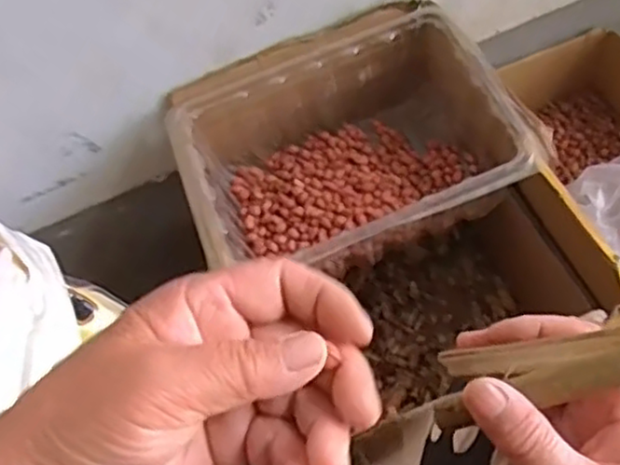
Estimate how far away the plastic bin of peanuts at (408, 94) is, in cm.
72.4
